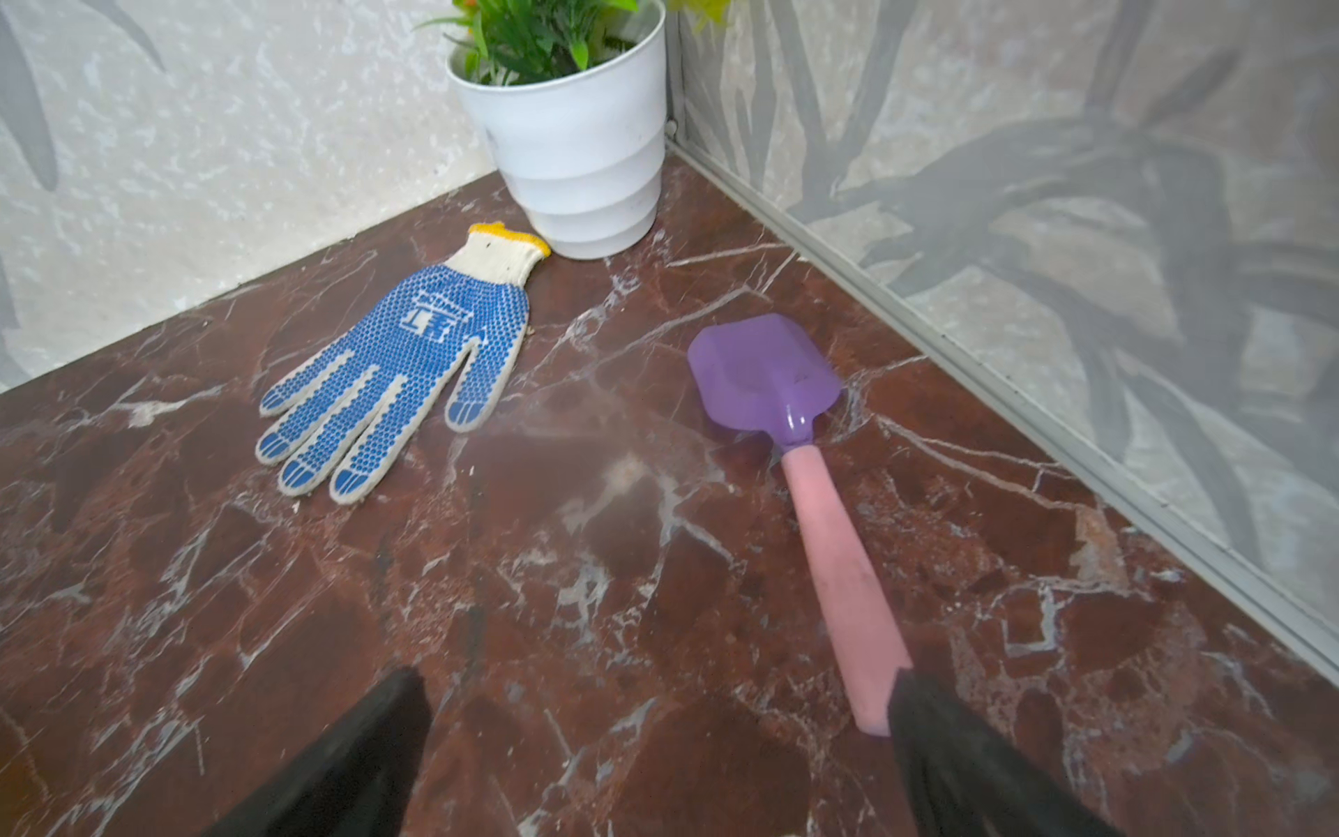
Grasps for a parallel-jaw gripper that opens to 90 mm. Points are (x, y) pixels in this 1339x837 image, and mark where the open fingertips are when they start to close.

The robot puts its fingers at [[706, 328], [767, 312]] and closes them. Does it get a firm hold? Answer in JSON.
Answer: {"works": false, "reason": "slips"}

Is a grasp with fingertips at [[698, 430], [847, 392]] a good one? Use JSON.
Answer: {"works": true}

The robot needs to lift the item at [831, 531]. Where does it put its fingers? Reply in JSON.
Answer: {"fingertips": [[756, 483], [835, 464]]}

